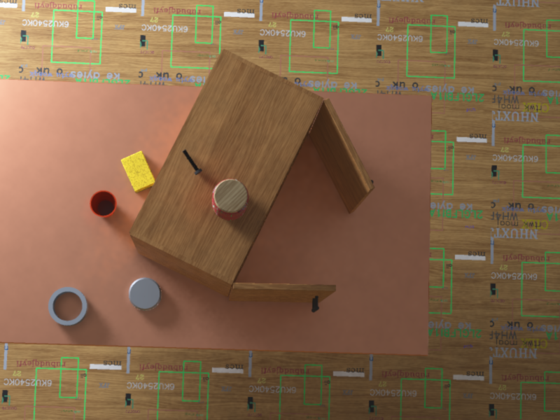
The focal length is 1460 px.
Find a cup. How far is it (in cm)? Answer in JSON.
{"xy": [103, 204], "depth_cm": 384.1}
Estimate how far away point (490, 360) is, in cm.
449.1
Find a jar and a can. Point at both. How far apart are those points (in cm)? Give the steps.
Jar: at (229, 199), depth ≈ 324.7 cm
Can: at (145, 294), depth ≈ 378.8 cm
Offset in the image plane ≈ 34.0 cm
Depth offset = 378.8 - 324.7 = 54.1 cm
Distance = √(offset in the image plane² + depth offset²) = √(34.0² + 54.1²) = 63.9 cm
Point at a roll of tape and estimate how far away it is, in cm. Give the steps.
Location: (55, 297)
Edges: (54, 292), (82, 320)
Size in the image = √((82 - 54)² + (320 - 292)²) = 40 px
Physical size ≈ 10.1 cm
Depth = focal length × physical size / size in the image = 1460 × 10.1 / 40 = 368.6 cm
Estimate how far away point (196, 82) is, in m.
4.546
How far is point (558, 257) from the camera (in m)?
4.541
